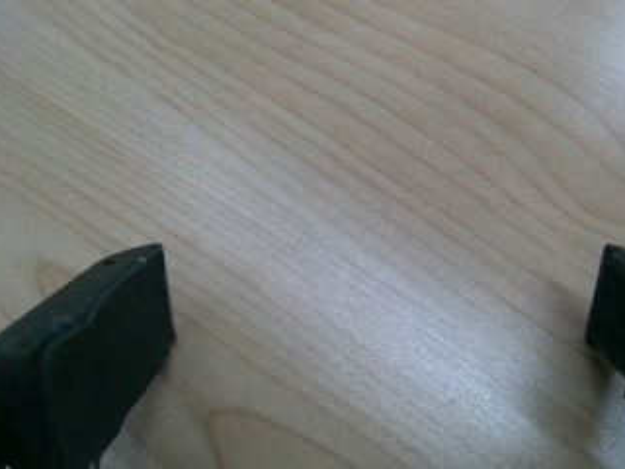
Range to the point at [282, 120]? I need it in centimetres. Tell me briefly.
The point at [282, 120] lies at roughly 12.5 centimetres from the camera.
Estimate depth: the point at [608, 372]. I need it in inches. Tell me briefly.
In camera coordinates, the point at [608, 372] has a depth of 3.5 inches.
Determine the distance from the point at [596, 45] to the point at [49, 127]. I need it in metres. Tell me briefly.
The real-world distance between the point at [596, 45] and the point at [49, 127] is approximately 0.172 metres.
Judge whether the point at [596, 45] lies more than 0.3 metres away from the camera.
No
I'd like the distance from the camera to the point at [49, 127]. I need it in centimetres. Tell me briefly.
The range from the camera to the point at [49, 127] is 12.9 centimetres.
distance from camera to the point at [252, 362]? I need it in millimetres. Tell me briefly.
The camera sees the point at [252, 362] at a depth of 95 millimetres.
